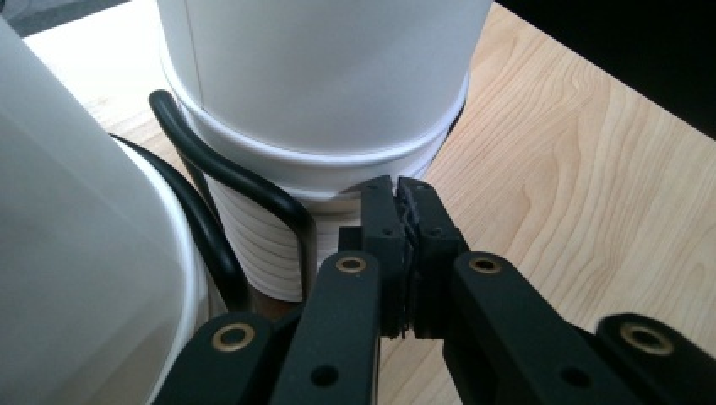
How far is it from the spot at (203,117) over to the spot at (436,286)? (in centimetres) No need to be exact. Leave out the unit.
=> 6
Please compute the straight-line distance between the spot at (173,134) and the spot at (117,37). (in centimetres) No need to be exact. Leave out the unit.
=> 28
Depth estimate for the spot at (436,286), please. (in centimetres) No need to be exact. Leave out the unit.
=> 8
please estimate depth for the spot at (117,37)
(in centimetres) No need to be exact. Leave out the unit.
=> 29
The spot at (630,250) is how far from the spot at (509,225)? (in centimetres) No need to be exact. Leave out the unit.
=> 9
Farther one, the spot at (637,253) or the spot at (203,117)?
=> spot at (637,253)
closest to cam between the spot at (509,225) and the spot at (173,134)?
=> spot at (173,134)
